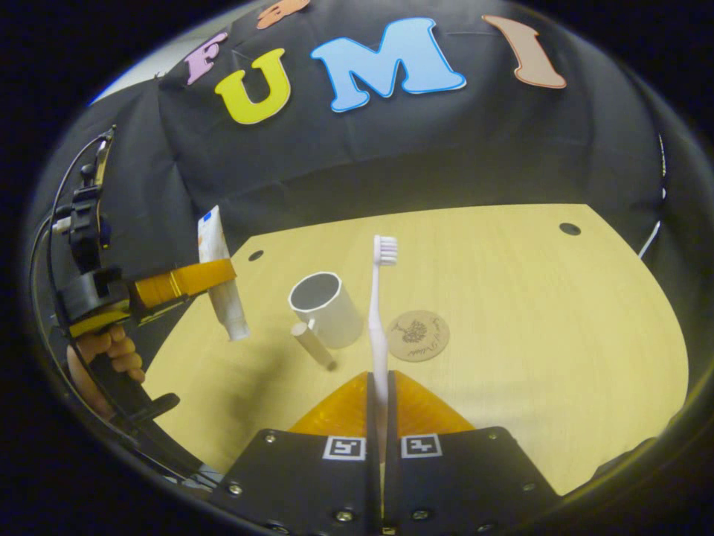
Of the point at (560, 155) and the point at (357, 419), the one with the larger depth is the point at (560, 155).
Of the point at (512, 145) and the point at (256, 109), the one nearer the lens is the point at (512, 145).
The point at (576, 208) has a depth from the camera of 40.4 cm.
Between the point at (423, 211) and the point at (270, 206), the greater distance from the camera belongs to the point at (270, 206).
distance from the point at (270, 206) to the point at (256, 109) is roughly 40.6 cm
